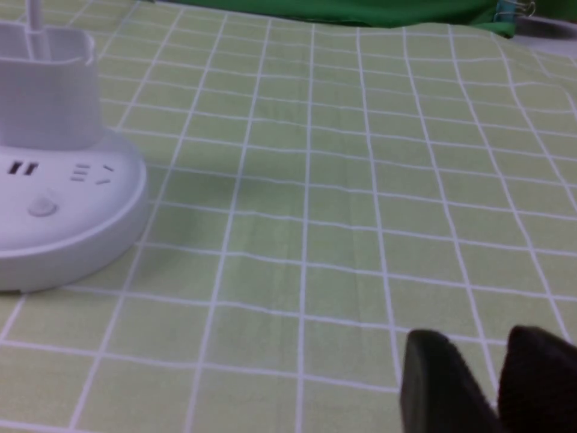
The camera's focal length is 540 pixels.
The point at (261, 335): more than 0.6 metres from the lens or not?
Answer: no
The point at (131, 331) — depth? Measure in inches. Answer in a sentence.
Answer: The distance from the camera to the point at (131, 331) is 10.7 inches.
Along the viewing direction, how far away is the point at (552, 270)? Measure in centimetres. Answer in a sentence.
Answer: In camera coordinates, the point at (552, 270) has a depth of 34.4 centimetres.
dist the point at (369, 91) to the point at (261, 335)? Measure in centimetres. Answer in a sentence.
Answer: The segment joining the point at (369, 91) and the point at (261, 335) has a length of 29.8 centimetres.
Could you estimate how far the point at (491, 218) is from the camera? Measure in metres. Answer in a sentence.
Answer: Measured from the camera, the point at (491, 218) is 0.378 metres away.
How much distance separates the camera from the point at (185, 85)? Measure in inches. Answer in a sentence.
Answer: The point at (185, 85) has a depth from the camera of 18.7 inches.
